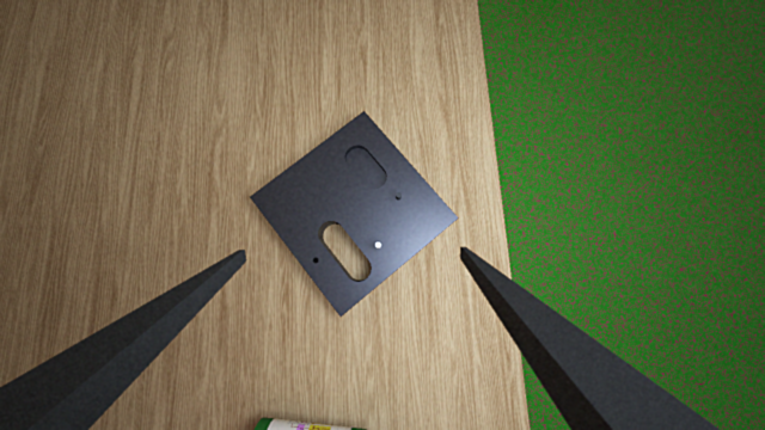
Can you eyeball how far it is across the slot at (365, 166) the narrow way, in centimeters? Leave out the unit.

3.6

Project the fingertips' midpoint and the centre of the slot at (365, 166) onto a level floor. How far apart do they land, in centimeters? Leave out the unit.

12.9

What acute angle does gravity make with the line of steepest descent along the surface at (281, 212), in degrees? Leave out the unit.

90

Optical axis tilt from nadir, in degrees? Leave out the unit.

10

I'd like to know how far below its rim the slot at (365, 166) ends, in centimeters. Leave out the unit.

1.1

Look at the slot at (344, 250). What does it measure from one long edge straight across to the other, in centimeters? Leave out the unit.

3.5

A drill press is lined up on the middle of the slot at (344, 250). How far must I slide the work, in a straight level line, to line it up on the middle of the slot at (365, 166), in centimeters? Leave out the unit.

12.0

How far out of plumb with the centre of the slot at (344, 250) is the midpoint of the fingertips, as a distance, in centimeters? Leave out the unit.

3.9

